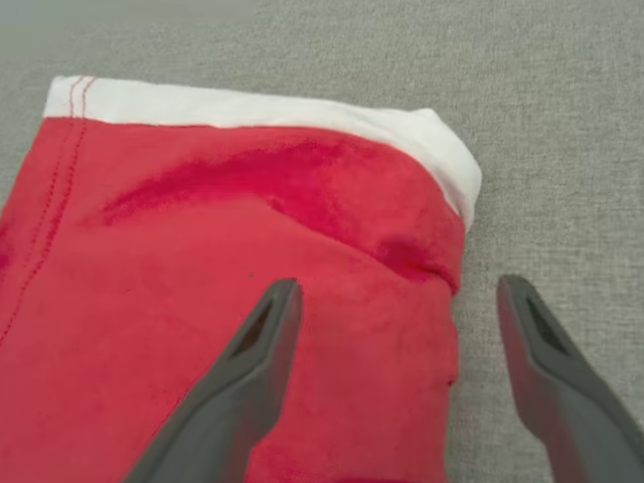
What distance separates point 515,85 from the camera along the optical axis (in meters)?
0.184

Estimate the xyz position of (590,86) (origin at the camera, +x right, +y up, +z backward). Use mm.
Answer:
(99, 57, -172)

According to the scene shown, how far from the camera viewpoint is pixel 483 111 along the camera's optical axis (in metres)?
0.183

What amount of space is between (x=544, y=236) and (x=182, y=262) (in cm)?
11.0

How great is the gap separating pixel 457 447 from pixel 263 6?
9.83 inches

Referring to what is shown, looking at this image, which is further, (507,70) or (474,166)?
(507,70)

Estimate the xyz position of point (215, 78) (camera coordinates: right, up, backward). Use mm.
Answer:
(-52, 81, -252)

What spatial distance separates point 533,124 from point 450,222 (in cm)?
6.9

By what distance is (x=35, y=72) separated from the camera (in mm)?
326

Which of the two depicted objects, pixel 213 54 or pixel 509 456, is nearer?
pixel 509 456

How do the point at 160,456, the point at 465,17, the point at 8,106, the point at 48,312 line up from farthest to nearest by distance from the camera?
the point at 8,106 → the point at 465,17 → the point at 48,312 → the point at 160,456

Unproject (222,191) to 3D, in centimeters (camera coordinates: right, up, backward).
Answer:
(-2.9, 1.5, -14.8)

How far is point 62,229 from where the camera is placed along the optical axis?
16.1 cm

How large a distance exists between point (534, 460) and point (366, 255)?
0.234 ft

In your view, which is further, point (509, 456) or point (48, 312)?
point (48, 312)

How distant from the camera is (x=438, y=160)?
0.446 ft

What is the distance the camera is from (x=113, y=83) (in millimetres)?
179

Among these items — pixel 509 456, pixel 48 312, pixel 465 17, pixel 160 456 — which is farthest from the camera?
pixel 465 17

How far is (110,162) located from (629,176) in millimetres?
167

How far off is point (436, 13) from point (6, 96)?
0.264m

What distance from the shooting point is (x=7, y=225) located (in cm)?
17.0

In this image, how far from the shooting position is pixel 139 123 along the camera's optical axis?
0.547ft

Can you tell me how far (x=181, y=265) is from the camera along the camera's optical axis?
139 millimetres
